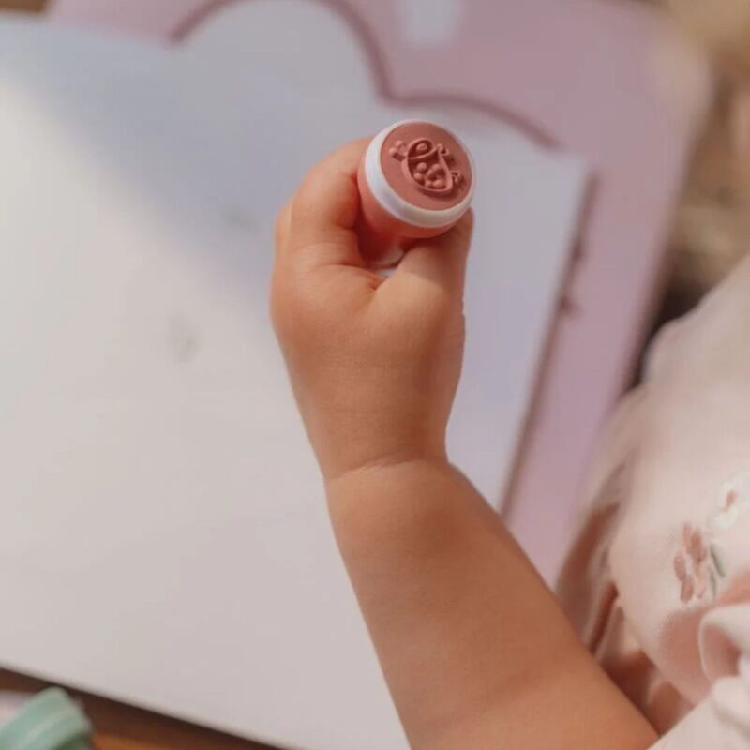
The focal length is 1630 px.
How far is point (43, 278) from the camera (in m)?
0.49
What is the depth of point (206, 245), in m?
0.49
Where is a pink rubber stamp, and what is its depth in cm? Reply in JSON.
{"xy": [413, 182], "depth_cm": 35.1}
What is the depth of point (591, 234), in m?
0.49
